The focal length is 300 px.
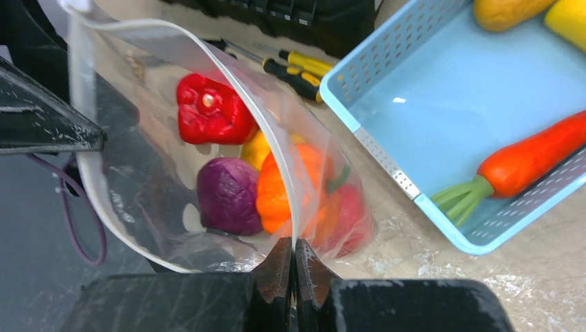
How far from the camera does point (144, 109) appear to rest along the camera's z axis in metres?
0.22

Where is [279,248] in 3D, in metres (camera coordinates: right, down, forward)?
(-0.007, 0.031, 0.119)

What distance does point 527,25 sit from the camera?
323 mm

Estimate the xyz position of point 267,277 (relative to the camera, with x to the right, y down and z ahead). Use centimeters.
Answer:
(-0.9, 3.1, 8.7)

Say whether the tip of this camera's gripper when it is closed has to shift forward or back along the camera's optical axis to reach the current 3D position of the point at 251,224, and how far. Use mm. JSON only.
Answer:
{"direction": "forward", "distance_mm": 89}

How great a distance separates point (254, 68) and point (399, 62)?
0.643 ft

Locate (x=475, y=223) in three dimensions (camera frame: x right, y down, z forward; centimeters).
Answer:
(17.6, 5.4, 29.6)

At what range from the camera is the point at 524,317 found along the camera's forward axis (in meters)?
0.28

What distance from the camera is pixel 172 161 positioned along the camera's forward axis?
242 millimetres

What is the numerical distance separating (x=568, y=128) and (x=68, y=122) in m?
0.39

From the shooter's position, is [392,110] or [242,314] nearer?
[242,314]

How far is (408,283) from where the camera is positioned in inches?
1.30

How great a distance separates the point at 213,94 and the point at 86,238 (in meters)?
0.37

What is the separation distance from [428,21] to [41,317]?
667mm

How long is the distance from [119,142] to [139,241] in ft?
0.23

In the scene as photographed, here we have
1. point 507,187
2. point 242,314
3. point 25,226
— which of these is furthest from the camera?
point 25,226

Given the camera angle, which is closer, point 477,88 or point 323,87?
point 323,87

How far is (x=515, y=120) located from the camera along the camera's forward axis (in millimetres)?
309

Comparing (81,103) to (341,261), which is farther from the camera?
(341,261)

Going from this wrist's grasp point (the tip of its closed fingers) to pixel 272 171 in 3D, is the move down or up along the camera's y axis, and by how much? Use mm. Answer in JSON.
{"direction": "up", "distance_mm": 35}

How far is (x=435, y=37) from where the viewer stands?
35.2 cm

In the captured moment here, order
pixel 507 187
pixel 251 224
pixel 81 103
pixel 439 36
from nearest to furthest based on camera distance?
1. pixel 81 103
2. pixel 251 224
3. pixel 507 187
4. pixel 439 36

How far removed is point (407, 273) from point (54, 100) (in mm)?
328

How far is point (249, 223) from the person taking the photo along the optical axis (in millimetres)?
235

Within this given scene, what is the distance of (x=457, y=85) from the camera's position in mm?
334

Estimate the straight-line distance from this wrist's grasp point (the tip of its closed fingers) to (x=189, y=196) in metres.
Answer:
0.13

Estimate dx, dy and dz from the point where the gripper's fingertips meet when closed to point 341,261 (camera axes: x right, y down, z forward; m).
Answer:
(0.051, 0.068, 0.195)
